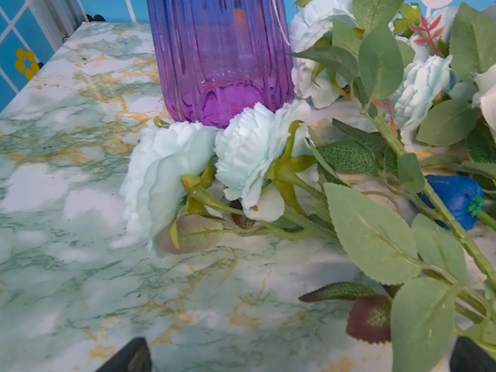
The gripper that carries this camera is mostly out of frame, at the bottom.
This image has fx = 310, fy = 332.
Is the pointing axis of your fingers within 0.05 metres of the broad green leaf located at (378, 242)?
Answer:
Yes.
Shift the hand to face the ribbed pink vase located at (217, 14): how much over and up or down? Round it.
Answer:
0.05 metres to the left and 0.09 metres up.
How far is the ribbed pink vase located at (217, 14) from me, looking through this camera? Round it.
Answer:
0.20 metres.
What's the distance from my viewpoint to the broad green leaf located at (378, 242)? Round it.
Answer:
0.14 metres.
